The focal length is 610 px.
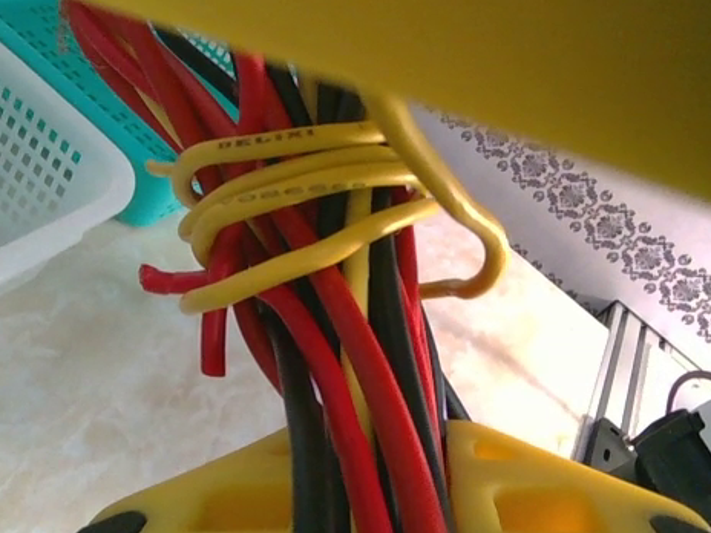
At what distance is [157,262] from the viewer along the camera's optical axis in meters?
0.472

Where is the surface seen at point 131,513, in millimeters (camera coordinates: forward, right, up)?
(67, -24, -26)

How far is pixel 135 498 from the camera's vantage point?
7.1 centimetres

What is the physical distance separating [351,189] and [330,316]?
19 mm

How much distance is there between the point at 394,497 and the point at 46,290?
1.342 ft

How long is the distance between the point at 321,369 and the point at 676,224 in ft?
2.351

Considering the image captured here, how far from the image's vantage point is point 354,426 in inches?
2.82

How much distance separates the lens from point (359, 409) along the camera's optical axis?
7.4 centimetres

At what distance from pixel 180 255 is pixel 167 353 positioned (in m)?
0.090

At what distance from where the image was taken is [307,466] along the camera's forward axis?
0.236 ft

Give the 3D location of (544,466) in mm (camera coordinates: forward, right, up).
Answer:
(76, 24, -25)

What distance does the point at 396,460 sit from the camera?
0.068 meters

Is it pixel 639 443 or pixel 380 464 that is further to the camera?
pixel 639 443

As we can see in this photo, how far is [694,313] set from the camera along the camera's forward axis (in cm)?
71.7

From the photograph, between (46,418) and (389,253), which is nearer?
(389,253)

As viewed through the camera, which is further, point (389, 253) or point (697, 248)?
point (697, 248)

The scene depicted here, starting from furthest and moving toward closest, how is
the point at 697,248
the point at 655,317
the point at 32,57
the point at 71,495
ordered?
the point at 655,317 → the point at 697,248 → the point at 32,57 → the point at 71,495

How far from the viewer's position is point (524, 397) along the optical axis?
569mm

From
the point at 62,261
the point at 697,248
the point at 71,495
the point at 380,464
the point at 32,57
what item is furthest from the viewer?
the point at 697,248

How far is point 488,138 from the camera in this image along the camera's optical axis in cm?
74.6

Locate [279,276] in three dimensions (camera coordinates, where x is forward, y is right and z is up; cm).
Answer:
(8.1, -1.0, -0.1)

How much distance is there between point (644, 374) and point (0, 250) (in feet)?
2.127
